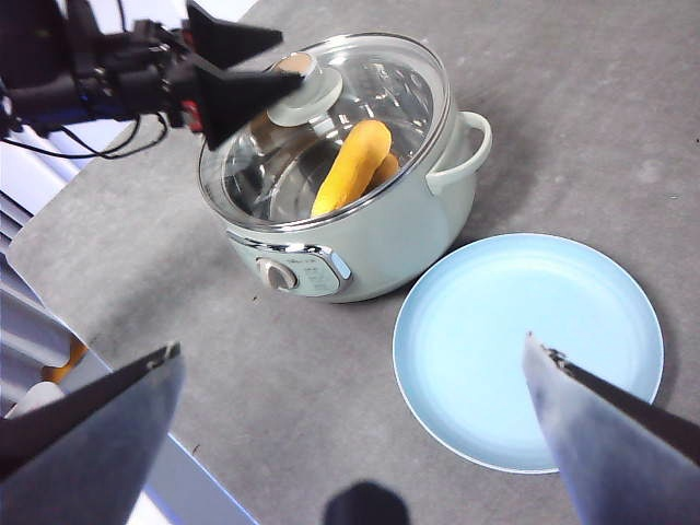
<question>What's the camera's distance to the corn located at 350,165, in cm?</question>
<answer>about 47.4cm</answer>
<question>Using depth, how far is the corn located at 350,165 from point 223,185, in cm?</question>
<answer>about 12.0cm</answer>
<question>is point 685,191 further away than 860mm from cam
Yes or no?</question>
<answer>no</answer>
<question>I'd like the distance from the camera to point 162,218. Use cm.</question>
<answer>about 67.0cm</answer>
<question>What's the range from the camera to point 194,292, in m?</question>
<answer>about 0.571m</answer>
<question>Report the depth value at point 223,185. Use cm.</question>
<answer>about 45.4cm</answer>
